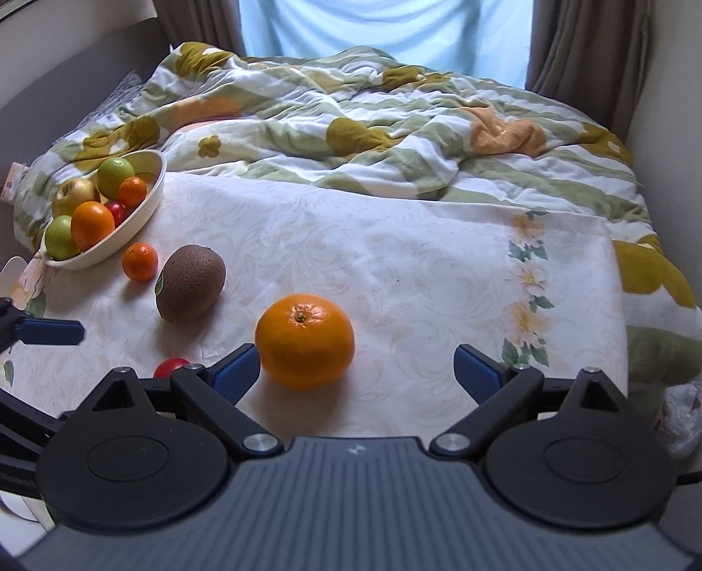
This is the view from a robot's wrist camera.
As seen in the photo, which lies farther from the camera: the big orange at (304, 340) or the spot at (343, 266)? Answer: The spot at (343, 266)
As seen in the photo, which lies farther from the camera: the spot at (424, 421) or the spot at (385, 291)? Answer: The spot at (385, 291)
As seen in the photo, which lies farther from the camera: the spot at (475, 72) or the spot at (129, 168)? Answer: The spot at (475, 72)
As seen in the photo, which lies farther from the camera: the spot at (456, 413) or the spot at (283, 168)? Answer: The spot at (283, 168)
